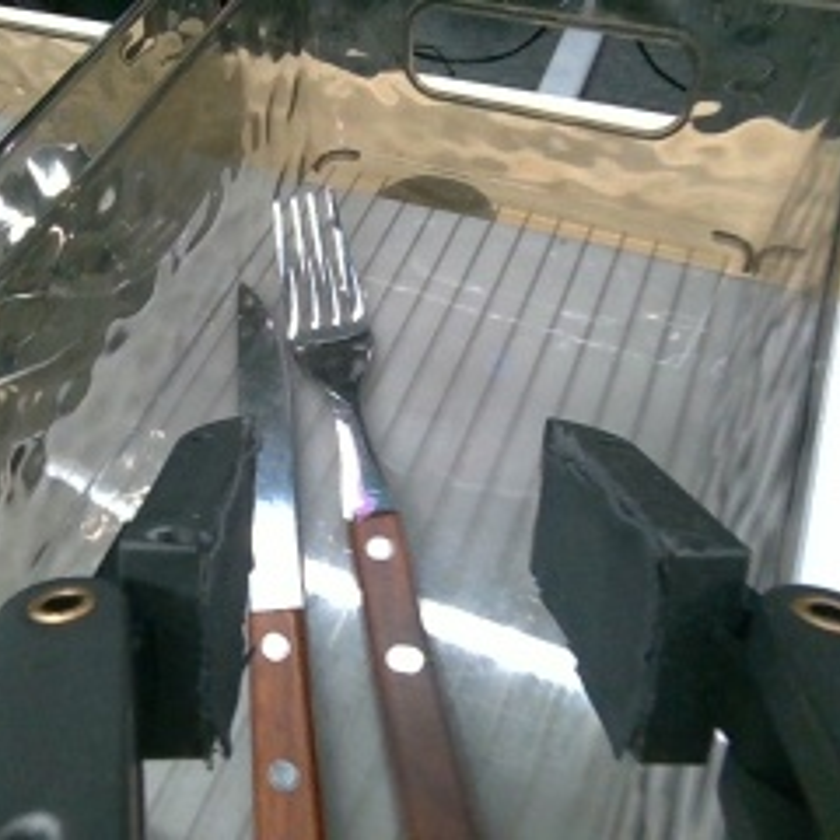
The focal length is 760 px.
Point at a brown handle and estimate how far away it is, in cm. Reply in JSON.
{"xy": [432, 792], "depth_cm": 16.1}
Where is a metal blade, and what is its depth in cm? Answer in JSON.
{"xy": [278, 593], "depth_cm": 18.7}
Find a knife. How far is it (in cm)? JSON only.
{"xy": [281, 729], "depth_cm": 16.8}
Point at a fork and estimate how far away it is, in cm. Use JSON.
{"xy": [330, 337], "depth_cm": 23.2}
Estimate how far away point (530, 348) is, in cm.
22.4
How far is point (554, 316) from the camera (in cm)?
22.9
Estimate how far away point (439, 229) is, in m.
0.25
